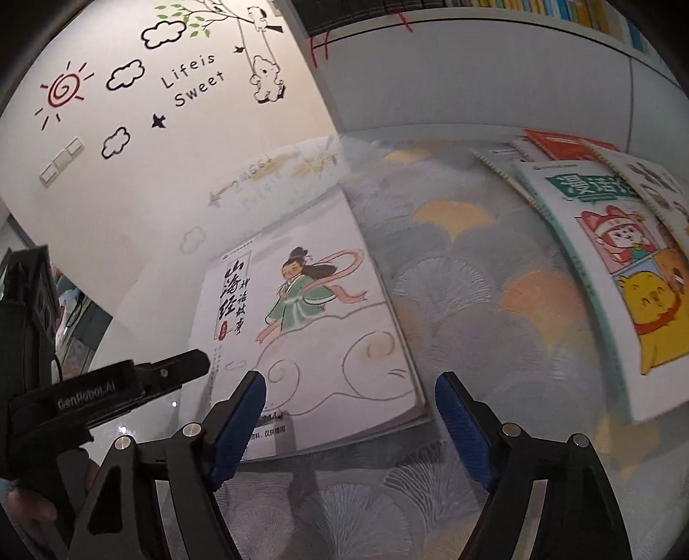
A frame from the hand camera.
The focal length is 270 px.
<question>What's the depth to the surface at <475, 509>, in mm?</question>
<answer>That's 79 mm.</answer>
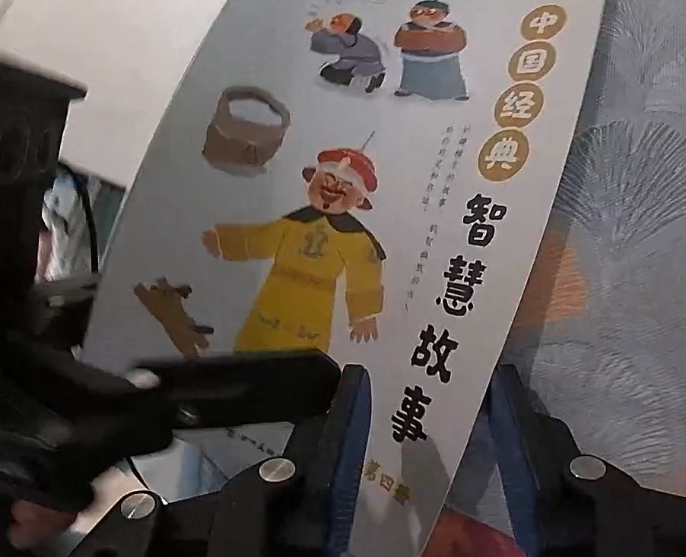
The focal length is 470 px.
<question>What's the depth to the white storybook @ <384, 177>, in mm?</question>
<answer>That's 160 mm.</answer>
